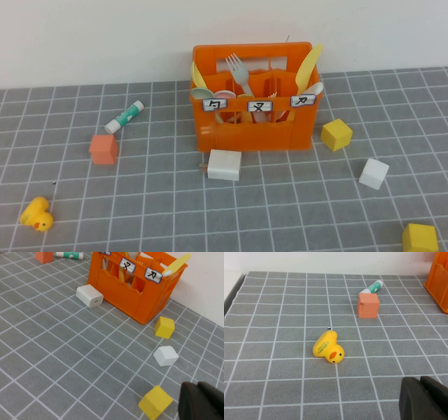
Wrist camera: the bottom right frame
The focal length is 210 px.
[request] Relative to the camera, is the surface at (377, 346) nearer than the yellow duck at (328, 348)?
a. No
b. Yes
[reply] a. No
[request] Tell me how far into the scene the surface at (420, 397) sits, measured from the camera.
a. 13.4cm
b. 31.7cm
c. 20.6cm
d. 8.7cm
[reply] d. 8.7cm
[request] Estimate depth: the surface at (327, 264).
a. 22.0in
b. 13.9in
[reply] a. 22.0in
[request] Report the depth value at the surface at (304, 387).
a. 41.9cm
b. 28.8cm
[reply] b. 28.8cm
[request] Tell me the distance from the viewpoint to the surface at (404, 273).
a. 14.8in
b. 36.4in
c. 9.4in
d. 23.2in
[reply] d. 23.2in
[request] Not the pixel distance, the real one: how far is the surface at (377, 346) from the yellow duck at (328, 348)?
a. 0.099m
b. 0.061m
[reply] a. 0.099m
